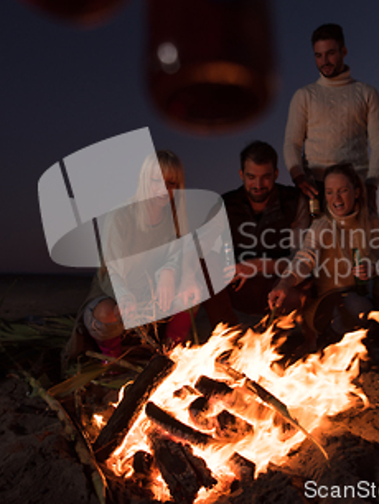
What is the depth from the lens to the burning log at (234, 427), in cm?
153.3
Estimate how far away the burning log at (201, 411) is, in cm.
154.0
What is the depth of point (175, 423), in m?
1.477
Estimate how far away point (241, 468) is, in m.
1.383
